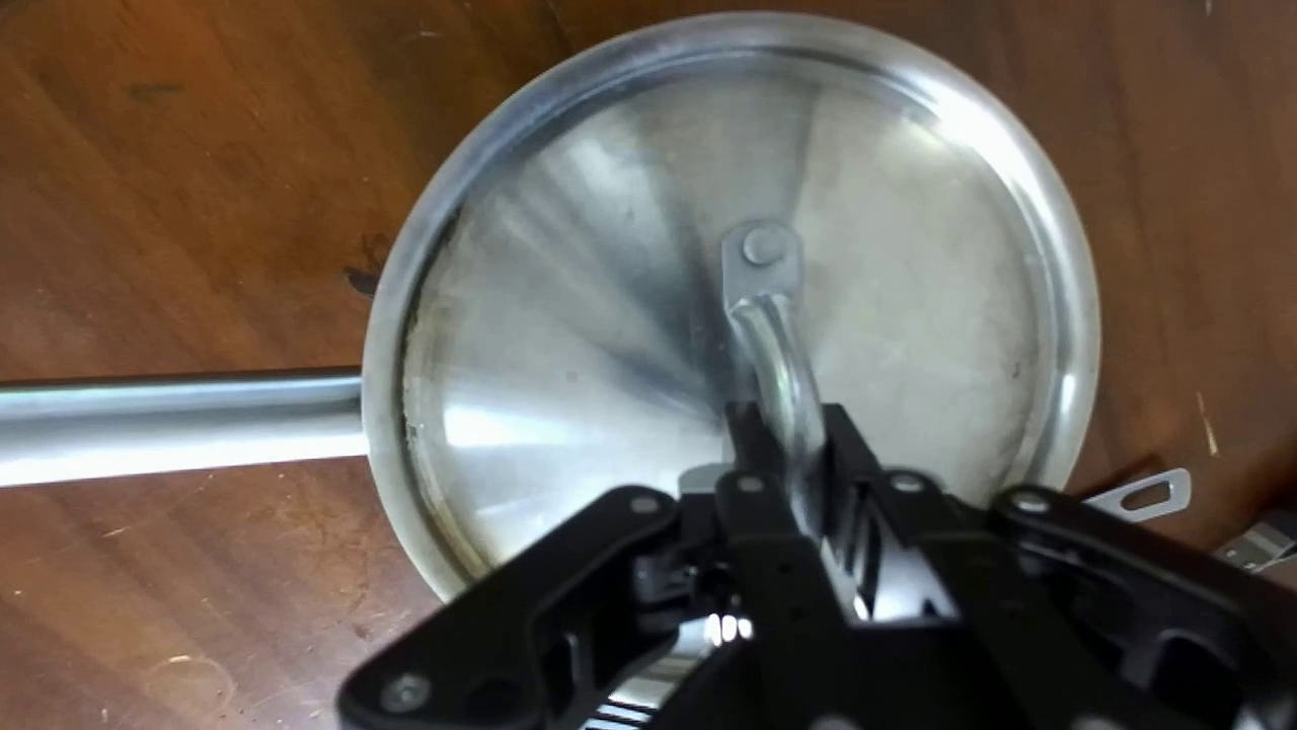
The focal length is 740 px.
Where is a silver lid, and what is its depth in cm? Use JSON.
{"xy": [567, 345], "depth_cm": 18.0}
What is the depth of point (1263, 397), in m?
0.349
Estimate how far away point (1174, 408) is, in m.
0.341
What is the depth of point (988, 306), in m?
0.186
